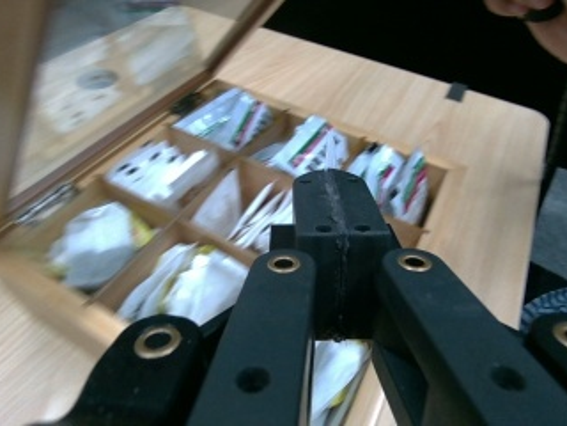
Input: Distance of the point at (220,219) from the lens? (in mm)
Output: 272
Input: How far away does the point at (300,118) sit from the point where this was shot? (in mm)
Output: 318
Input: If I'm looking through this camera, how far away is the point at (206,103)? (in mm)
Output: 328
